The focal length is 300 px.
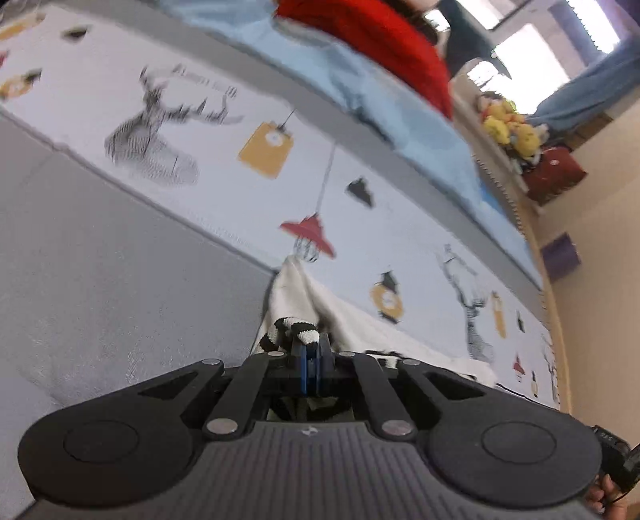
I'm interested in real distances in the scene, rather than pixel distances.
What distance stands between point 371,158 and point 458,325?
1.192 ft

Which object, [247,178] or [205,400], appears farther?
[247,178]

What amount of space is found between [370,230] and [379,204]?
0.258 ft

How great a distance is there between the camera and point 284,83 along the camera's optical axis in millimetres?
521

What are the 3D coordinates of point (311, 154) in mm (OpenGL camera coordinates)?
(0, 182, -453)

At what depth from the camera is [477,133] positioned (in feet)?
3.676

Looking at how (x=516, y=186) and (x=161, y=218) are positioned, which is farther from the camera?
(x=516, y=186)

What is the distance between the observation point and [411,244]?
50.1 centimetres

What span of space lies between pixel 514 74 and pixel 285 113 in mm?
2062

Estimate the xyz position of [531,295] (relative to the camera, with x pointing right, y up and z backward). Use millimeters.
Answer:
(803, -98, -871)

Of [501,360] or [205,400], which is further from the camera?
[501,360]

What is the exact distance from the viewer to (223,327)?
0.834 ft

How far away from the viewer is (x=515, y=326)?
65.6 cm

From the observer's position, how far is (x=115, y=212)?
23.5 cm

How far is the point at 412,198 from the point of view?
23.22 inches

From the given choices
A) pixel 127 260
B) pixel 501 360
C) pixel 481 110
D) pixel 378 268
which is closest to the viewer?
pixel 127 260

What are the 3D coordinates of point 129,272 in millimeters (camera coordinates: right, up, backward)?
(-158, -3, -224)

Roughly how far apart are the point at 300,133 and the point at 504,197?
1262mm

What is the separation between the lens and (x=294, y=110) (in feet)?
1.602

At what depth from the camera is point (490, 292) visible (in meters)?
0.633

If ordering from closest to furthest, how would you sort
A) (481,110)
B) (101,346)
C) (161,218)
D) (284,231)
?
(101,346) < (161,218) < (284,231) < (481,110)

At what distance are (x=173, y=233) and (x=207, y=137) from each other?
156mm

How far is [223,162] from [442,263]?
43.1 centimetres
